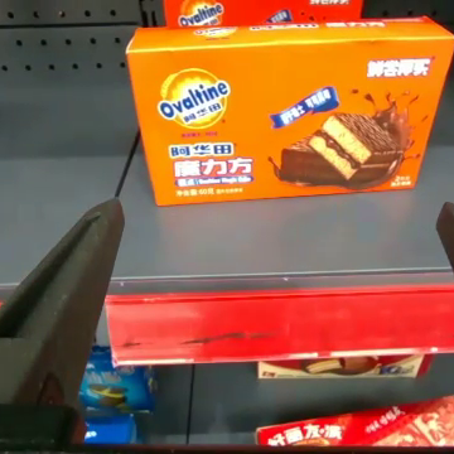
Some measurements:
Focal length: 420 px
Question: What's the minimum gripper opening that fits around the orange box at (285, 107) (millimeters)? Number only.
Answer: 103

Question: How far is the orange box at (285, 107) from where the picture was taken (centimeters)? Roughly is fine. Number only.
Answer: 24

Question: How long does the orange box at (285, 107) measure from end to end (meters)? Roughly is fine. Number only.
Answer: 0.17

